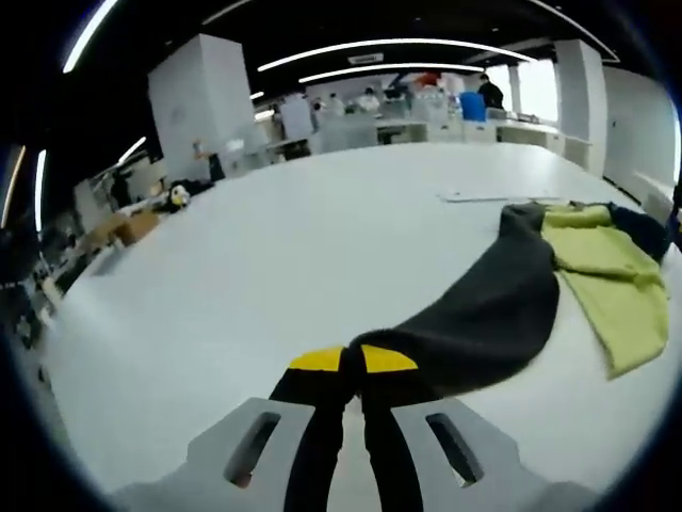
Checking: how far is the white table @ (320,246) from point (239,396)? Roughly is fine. 21 centimeters
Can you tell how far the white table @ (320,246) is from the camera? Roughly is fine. 31 centimeters
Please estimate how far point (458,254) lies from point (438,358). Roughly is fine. 16 centimeters
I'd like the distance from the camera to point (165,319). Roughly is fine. 23 centimeters
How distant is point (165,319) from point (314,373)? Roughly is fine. 29 centimeters
